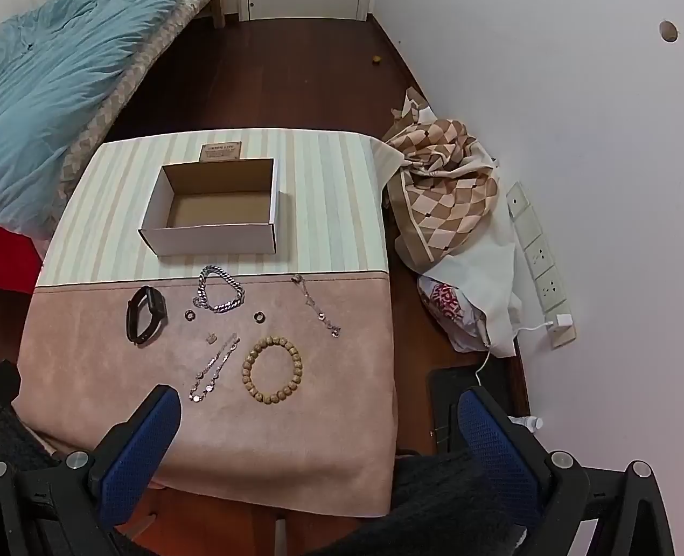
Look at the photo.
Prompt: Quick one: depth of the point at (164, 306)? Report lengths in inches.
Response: 15.6

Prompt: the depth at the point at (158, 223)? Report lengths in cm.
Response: 42.1

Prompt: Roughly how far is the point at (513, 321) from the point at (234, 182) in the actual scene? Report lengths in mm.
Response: 724

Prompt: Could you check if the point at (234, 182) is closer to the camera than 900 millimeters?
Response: yes

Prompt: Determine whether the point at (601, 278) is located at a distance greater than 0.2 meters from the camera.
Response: yes

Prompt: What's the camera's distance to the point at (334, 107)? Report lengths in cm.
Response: 133.7

